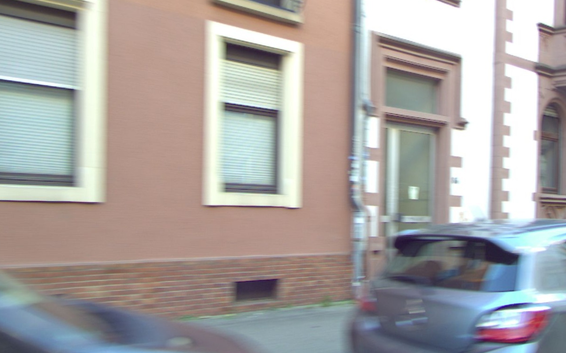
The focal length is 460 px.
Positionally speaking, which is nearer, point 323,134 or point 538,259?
point 538,259

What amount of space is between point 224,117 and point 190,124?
721mm

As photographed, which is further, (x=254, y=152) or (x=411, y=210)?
(x=411, y=210)

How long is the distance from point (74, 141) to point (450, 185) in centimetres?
622

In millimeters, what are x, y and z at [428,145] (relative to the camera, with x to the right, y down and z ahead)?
(2648, -530, 8445)

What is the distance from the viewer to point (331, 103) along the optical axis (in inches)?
274

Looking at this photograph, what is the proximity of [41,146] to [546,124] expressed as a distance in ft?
33.1

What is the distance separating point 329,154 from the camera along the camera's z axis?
694 centimetres

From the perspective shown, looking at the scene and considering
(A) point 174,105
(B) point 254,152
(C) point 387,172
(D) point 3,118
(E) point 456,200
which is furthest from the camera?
(E) point 456,200

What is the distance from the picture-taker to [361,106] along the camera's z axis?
7.23 meters

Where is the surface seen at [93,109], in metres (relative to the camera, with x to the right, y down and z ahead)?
(-2.12, -0.71, 5.23)

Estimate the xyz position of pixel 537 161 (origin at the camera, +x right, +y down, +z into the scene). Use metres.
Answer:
(5.85, -0.32, 10.63)

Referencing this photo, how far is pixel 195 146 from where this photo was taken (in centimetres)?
588

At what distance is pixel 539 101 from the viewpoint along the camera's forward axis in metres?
9.58

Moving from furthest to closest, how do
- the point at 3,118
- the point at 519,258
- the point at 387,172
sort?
the point at 387,172 → the point at 3,118 → the point at 519,258

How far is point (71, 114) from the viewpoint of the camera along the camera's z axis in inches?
211

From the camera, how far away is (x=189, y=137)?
19.1ft

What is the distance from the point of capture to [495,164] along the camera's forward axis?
8767 mm

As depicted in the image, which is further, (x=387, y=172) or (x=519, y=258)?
(x=387, y=172)

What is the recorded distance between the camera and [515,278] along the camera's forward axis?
2644mm

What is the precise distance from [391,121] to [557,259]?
531 cm

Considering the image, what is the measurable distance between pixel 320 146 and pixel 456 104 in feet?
10.1

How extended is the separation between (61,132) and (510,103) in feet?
26.1
